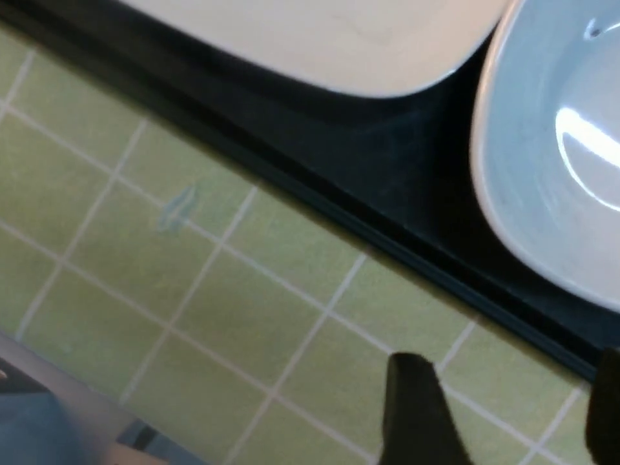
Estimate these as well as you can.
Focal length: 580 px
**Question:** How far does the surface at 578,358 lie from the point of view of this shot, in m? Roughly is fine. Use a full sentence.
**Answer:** Relative to the camera, the surface at 578,358 sits at a depth of 0.21 meters.

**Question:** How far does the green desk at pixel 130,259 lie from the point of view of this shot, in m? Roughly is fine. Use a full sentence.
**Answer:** Relative to the camera, the green desk at pixel 130,259 sits at a depth of 0.22 meters.

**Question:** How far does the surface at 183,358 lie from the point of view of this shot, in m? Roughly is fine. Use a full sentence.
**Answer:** Relative to the camera, the surface at 183,358 sits at a depth of 0.22 meters.

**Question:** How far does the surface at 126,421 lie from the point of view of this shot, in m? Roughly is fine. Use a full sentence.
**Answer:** Relative to the camera, the surface at 126,421 sits at a depth of 0.22 meters.

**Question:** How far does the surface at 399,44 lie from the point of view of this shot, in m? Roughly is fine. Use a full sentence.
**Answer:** Relative to the camera, the surface at 399,44 sits at a depth of 0.20 meters.

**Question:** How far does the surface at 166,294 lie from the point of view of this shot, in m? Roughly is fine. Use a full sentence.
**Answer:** Relative to the camera, the surface at 166,294 sits at a depth of 0.22 meters.

